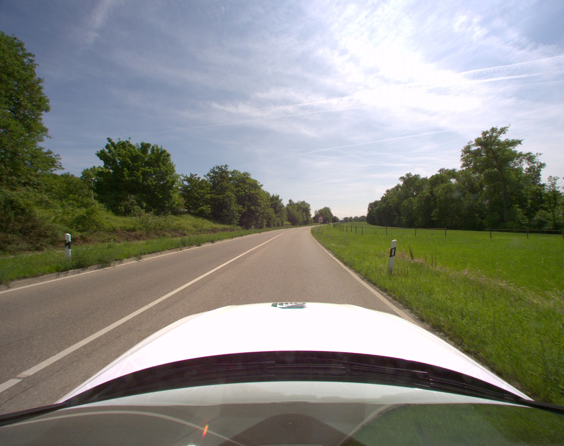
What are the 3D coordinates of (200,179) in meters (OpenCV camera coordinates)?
(-12.94, -6.79, 33.77)

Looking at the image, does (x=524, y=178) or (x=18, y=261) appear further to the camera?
(x=524, y=178)

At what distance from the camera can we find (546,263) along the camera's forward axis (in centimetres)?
895

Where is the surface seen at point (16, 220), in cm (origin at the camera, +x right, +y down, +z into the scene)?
(-1176, -11, 963)

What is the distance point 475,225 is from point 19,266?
101 metres

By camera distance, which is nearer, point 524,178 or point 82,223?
point 82,223

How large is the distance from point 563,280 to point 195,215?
3431cm

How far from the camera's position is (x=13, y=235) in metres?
9.29

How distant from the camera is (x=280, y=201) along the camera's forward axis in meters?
75.0

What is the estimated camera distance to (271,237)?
22.8m

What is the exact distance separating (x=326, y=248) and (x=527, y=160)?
319 ft

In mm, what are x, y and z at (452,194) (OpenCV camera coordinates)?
(62598, -10197, 76849)

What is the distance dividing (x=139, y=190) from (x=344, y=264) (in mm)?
23674

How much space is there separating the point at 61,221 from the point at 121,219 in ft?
14.9

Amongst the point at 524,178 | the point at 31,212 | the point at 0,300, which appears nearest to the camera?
the point at 0,300

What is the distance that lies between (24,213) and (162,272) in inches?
362

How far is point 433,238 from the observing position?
2188 centimetres

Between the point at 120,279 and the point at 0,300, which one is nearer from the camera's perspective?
the point at 0,300

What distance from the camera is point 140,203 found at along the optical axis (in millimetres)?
22103

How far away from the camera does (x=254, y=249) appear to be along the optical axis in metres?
12.1

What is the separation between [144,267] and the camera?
7325 millimetres

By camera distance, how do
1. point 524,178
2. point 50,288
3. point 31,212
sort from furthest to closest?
point 524,178
point 31,212
point 50,288

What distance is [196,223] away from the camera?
26.3m
